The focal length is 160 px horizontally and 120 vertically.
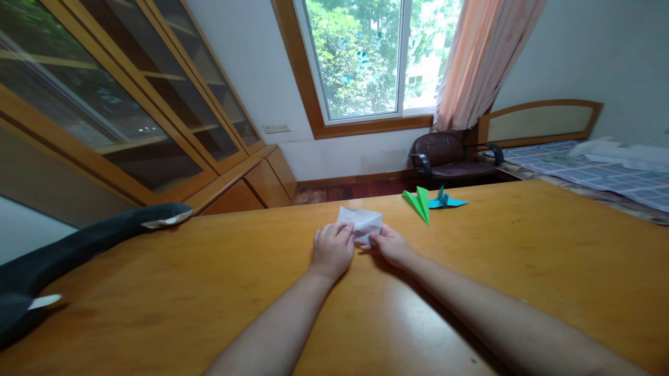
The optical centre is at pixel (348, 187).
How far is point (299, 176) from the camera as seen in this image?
6.595 feet

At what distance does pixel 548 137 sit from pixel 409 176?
4.453ft

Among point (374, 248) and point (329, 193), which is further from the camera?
point (329, 193)

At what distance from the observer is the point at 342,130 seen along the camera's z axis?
1586 mm

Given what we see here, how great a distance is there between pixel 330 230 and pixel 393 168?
176.0 centimetres

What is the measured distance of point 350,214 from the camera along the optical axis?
382 mm

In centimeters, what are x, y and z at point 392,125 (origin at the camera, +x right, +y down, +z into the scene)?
(44.1, -82.5, 162.9)

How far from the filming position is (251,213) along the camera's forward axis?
0.556m

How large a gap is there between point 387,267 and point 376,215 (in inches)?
5.94

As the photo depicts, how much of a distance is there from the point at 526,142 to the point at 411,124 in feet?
3.760

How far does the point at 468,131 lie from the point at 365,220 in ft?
6.368

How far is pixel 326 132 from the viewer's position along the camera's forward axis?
1.596 metres

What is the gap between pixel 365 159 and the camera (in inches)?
72.72

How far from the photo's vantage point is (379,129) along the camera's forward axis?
64.46 inches

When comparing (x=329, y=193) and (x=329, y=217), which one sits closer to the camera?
(x=329, y=217)

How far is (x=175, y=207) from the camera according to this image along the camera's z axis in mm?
558

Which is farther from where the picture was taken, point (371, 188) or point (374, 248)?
point (371, 188)

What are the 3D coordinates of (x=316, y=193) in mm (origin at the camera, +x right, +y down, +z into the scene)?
(-376, 93, 1942)

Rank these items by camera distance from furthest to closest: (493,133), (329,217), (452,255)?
(493,133) > (329,217) > (452,255)

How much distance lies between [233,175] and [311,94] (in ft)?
3.529

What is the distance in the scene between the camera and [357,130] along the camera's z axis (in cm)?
161.1

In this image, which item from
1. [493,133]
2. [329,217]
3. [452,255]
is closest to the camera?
[452,255]

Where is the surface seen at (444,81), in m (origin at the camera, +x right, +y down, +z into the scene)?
(0.792, -1.159, 1.334)
